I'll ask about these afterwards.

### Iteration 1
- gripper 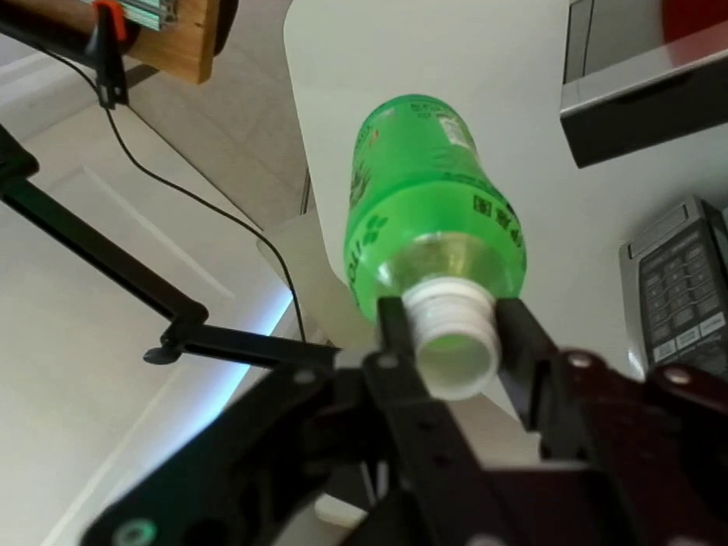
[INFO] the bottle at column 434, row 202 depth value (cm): 19.7
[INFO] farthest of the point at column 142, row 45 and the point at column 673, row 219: point at column 142, row 45
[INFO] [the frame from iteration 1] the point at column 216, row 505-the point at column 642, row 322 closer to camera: point at column 216, row 505

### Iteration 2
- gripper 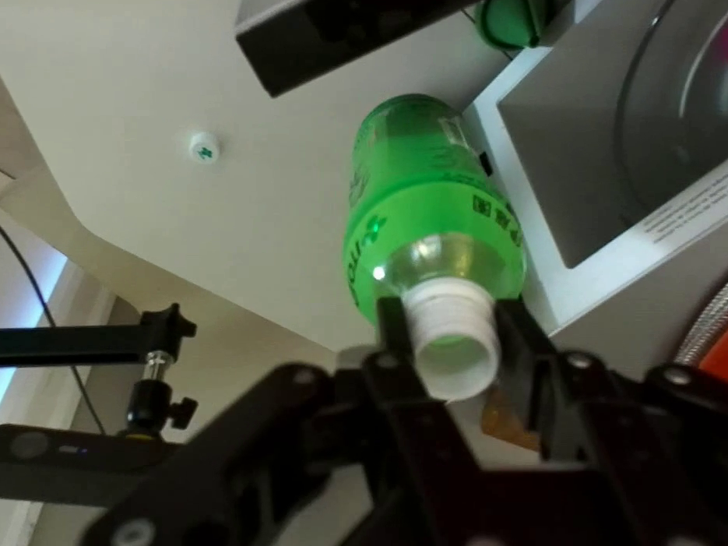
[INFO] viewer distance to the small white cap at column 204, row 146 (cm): 57.6
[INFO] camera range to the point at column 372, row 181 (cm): 21.8
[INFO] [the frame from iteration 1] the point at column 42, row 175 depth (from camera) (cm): 141.3

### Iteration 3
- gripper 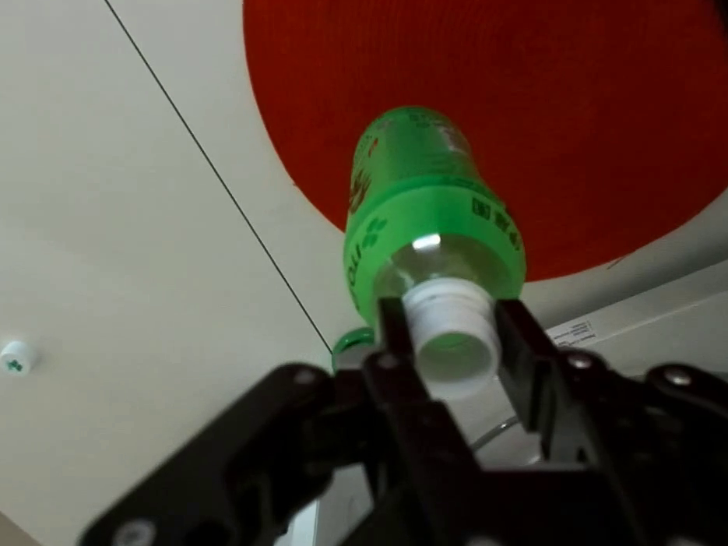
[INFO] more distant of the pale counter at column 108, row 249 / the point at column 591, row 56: pale counter at column 108, row 249
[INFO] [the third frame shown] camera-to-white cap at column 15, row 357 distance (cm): 50.8
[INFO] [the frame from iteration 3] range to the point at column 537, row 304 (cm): 48.6
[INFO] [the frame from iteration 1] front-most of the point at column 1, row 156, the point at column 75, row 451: point at column 1, row 156
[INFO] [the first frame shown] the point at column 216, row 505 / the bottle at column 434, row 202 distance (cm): 13.4
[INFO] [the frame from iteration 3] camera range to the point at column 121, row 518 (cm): 8.2
